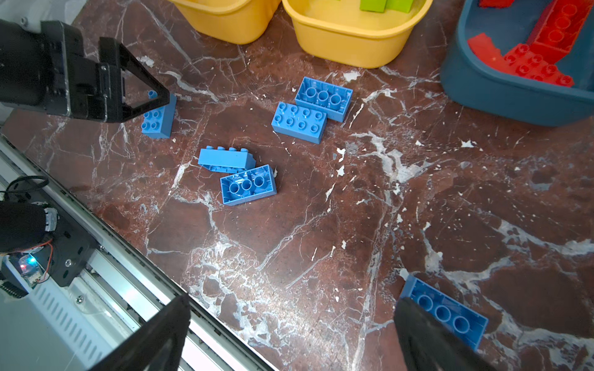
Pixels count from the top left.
Which way, right or left, would the studs-up brick near (300, 122) travel in the picture if someone kicked it straight at the blue lego near (462, 321)?
Right.
Going by the picture, should the blue lego near (462, 321) be shifted right or left to make it more off-centre?
Right.
To drag a selection box from the center of the blue lego near (462, 321) to the center of the studs-up brick near (300, 122) in top-origin pixel coordinates, would the y displacement be positive or negative?
Negative.
